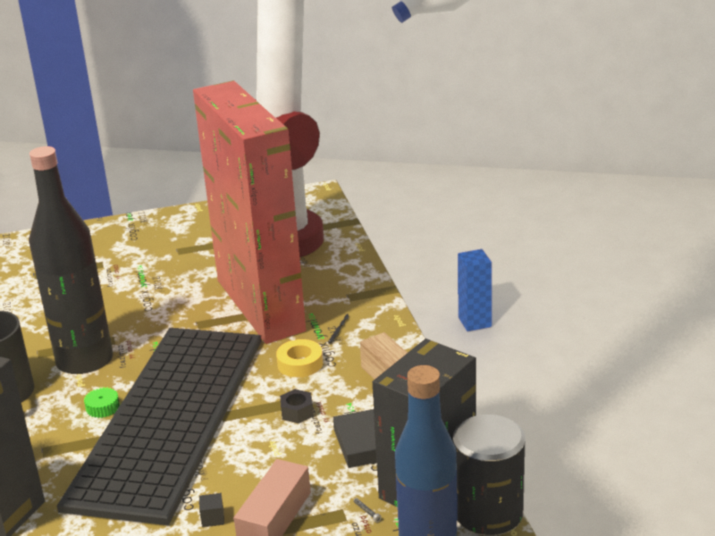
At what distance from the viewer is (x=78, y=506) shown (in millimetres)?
1314

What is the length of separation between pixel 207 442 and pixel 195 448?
0.022 meters

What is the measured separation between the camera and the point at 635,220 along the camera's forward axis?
359.5 cm

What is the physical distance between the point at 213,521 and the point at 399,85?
2.744 m

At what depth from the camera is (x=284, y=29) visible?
163.7 centimetres

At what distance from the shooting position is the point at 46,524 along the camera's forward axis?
4.300 feet

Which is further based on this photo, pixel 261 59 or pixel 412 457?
pixel 261 59

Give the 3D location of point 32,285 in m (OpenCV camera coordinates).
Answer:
(-0.477, 0.026, 1.757)

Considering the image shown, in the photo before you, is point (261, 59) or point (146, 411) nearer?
point (146, 411)

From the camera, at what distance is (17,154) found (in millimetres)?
4243

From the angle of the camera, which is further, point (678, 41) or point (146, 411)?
point (678, 41)

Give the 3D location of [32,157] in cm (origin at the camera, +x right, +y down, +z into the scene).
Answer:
(-38.7, -13.2, 142.5)

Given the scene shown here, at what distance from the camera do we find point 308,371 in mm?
1522

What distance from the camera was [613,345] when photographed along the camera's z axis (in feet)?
9.973

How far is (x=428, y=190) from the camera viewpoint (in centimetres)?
383.3

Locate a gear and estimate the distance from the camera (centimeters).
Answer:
(101, 403), 147.0 centimeters

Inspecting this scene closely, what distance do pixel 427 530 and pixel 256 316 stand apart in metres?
0.504

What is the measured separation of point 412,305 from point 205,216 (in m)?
1.406

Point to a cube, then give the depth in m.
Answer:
(211, 510), 1.284 m
